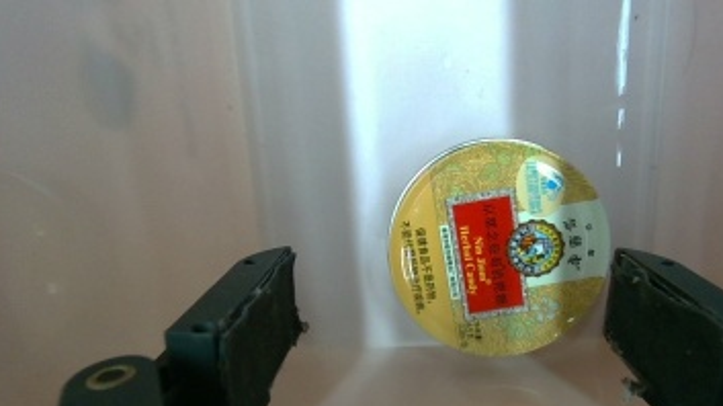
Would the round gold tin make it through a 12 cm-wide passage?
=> yes
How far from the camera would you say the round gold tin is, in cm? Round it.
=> 14 cm
